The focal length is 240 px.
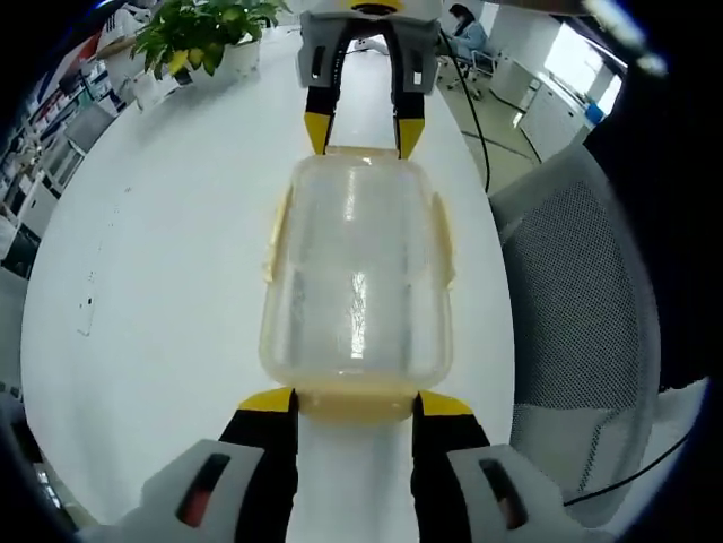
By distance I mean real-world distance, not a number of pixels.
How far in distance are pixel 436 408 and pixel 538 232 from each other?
0.940 ft

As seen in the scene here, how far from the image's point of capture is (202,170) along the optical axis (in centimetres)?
27.6

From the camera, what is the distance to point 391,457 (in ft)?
0.583

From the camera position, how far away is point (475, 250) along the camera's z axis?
0.265 metres

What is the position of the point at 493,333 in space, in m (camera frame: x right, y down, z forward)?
(0.150, 0.058, 0.231)

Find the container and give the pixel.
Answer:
(356, 272)

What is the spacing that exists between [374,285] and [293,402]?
111 mm

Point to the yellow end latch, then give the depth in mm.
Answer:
(356,403), 107 mm

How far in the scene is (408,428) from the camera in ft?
0.623

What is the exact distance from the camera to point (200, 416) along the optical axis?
0.171 metres

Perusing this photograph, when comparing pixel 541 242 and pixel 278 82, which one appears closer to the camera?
pixel 541 242

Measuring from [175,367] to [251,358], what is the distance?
9.4 centimetres

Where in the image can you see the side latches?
(276, 231)

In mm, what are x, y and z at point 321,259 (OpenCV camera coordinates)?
(-29, -16, 187)

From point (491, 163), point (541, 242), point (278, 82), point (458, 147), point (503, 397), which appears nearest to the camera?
point (503, 397)

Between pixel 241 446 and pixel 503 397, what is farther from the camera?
pixel 503 397

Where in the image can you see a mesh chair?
(576, 306)

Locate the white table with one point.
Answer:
(159, 261)

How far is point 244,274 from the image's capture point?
0.746ft

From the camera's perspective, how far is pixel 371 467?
0.173 m

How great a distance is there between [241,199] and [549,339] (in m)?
0.415

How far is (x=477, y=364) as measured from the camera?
21.7cm
